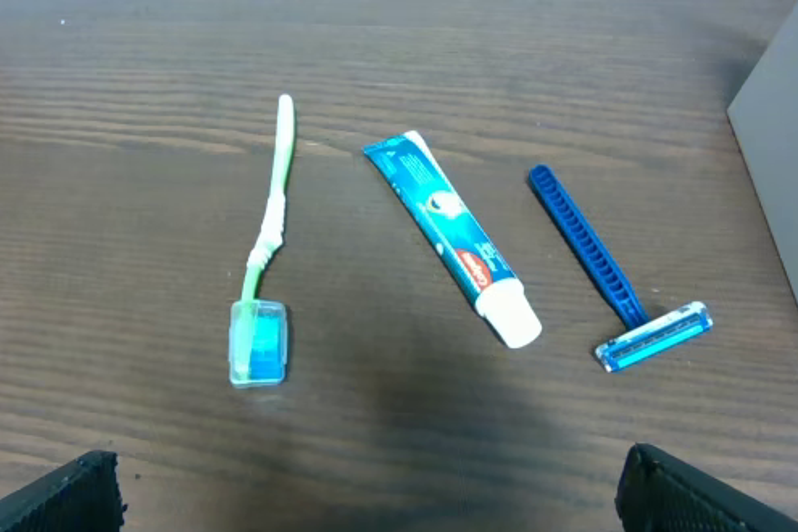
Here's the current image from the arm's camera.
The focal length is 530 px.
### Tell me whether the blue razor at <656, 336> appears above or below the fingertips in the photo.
Above

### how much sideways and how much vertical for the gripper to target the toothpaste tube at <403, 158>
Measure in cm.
2.4 cm to the right; 1.5 cm up

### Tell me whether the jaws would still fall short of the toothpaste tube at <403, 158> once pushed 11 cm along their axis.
Yes

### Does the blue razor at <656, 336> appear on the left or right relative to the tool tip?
Right

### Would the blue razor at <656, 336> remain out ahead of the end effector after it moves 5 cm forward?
Yes

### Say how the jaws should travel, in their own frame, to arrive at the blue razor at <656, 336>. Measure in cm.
12.4 cm to the right; 3.9 cm down; 11.4 cm forward

